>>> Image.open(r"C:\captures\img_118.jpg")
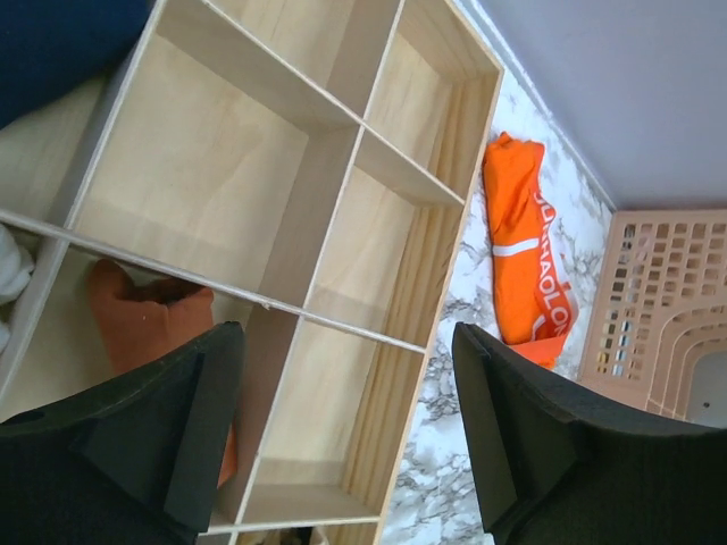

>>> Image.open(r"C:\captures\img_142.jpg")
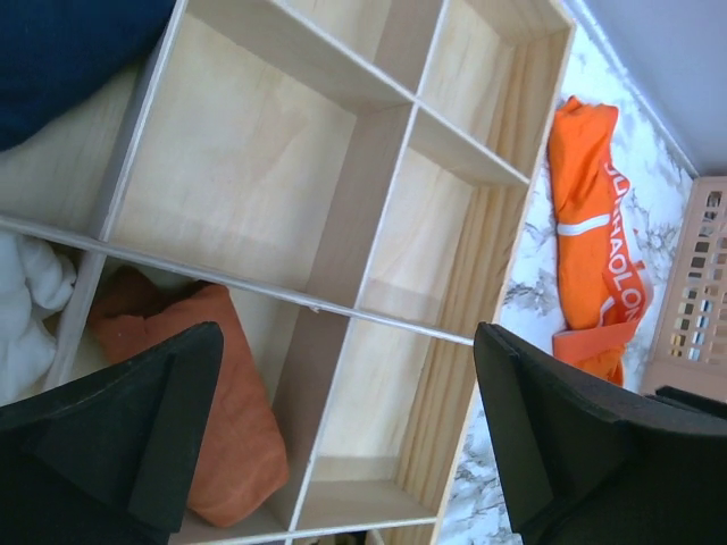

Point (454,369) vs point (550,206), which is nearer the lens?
point (454,369)
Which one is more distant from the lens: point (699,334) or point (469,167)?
point (699,334)
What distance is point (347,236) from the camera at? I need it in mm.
231 mm
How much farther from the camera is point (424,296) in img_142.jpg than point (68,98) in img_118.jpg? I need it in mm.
115 mm
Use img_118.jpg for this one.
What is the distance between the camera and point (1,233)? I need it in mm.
152 mm
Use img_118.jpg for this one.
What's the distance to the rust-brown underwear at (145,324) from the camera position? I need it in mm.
176 mm
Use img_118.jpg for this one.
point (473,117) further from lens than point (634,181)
no
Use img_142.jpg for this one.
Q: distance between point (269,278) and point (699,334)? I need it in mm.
555 mm
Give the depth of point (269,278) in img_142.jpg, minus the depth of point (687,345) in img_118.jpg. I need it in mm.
-439 mm
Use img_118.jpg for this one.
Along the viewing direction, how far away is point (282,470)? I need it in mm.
284 mm
